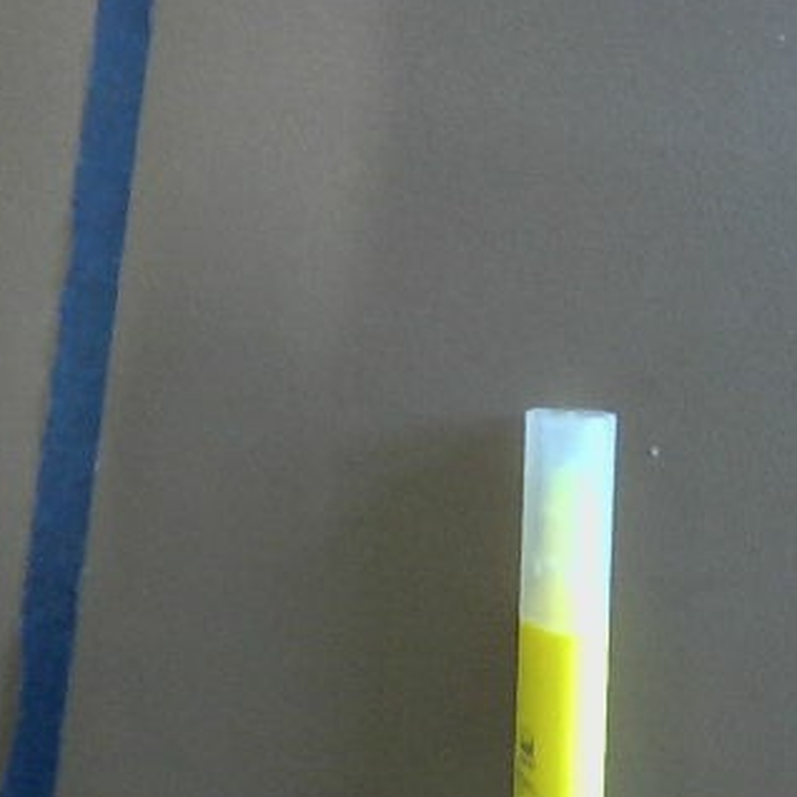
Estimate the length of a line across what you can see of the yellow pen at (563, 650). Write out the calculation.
Actual size ≈ 1.5 cm
Edge pixels: (520, 649), (608, 652)
Size in pixels = √((608 - 520)² + (652 - 649)²) = 88 px
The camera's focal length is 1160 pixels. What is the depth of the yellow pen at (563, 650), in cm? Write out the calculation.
Distance from the camera = focal length × actual size / size in pixels = 1160 × 1.5 / 88 = 19.8 cm
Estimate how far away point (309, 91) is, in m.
0.20
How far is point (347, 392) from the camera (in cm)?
20.6
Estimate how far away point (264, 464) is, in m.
0.20
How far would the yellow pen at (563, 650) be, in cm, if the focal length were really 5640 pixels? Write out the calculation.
Distance from the camera = focal length × actual size / size in pixels = 5640 × 1.5 / 88 = 96.1 cm
